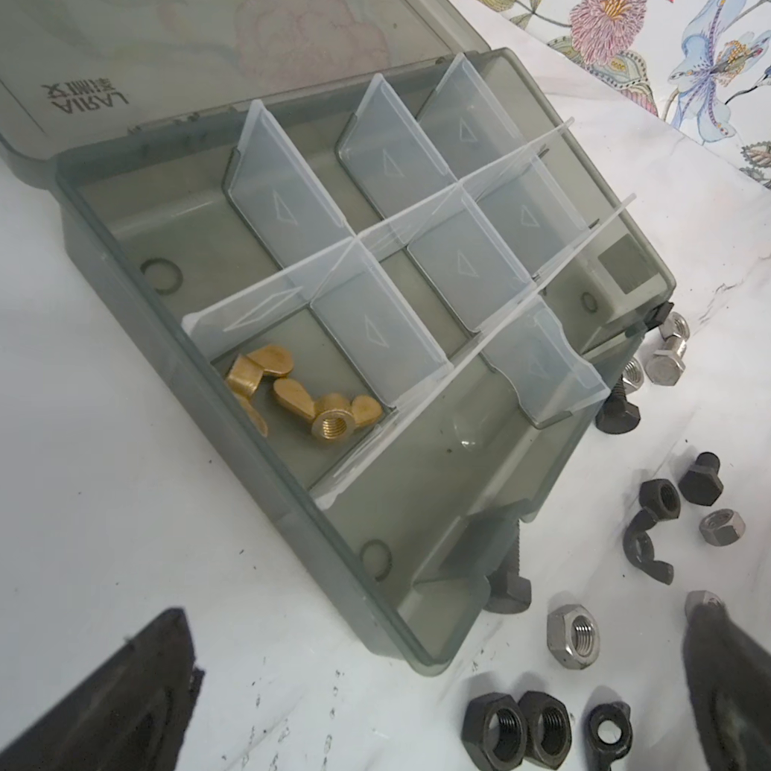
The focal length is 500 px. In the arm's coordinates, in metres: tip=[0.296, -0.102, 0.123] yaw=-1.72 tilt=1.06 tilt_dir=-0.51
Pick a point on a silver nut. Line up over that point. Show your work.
Silver nut: at (575, 641)
Spot straight below the gripper: (263, 642)
Gap right in the picture ≈ 0.146 m
Gap up in the picture ≈ 0.000 m
Picture right, in the arm's axes = (cos(yaw), sin(yaw)) = (cos(-1.72), sin(-1.72)) = (-0.149, -0.989)
Picture up, in the arm's axes = (-sin(yaw), cos(yaw)) = (0.989, -0.149)
Move = gap right × picture right + gap up × picture up = 0.146 × (-0.149, -0.989) + 0.000 × (0.989, -0.149) = (-0.022, -0.144) m
Target = tip + move = (0.296, -0.102) + (-0.022, -0.144) = (0.274, -0.246) m
Length of the move = √((-0.022)² + (-0.144)²) = 0.146 m
Lined up before moving (within 0.02 m)? 0.146 ≥ 0.02, so no
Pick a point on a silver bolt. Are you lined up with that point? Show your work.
Silver bolt: at (664, 369)
Spot straight below the gripper: (263, 642)
Gap right in the picture ≈ 0.264 m
Gap up in the picture ≈ 0.165 m
Picture right, in the arm's axes = (cos(yaw), sin(yaw)) = (cos(-1.72), sin(-1.72)) = (-0.149, -0.989)
Picture up, in the arm's axes = (-sin(yaw), cos(yaw)) = (0.989, -0.149)
Move = gap right × picture right + gap up × picture up = 0.264 × (-0.149, -0.989) + 0.165 × (0.989, -0.149) = (0.124, -0.286) m
Target = tip + move = (0.296, -0.102) + (0.124, -0.286) = (0.420, -0.388) m
Length of the move = √(0.124² + (-0.286)²) = 0.312 m
Lined up (within 0.02 m)? 0.312 ≥ 0.02, so no
